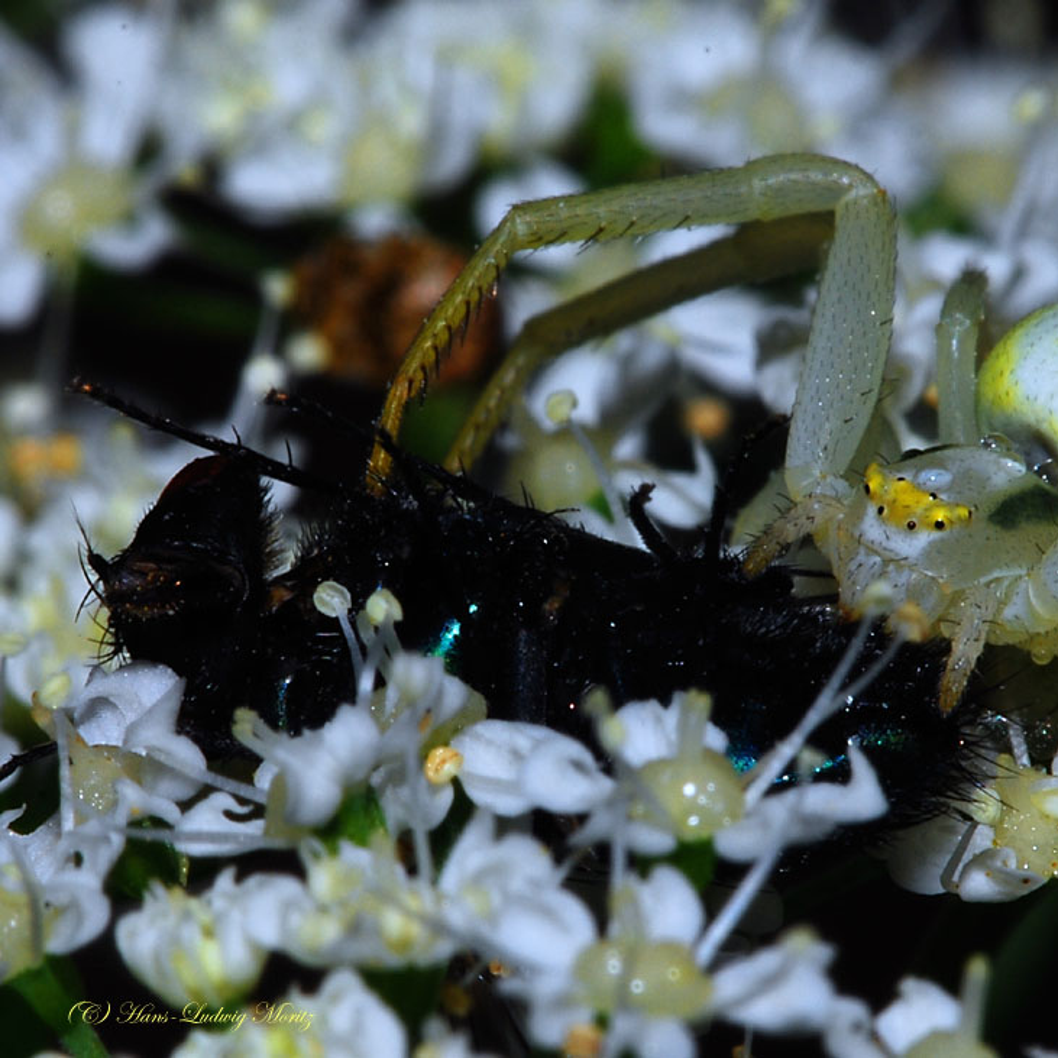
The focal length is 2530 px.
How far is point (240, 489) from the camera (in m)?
0.032
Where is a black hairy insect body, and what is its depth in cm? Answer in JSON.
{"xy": [508, 625], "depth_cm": 3.1}
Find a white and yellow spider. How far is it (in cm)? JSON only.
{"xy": [980, 495], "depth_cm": 3.4}
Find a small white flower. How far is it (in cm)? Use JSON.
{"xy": [206, 937], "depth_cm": 3.0}
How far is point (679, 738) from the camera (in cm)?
3.0
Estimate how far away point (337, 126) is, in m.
0.045
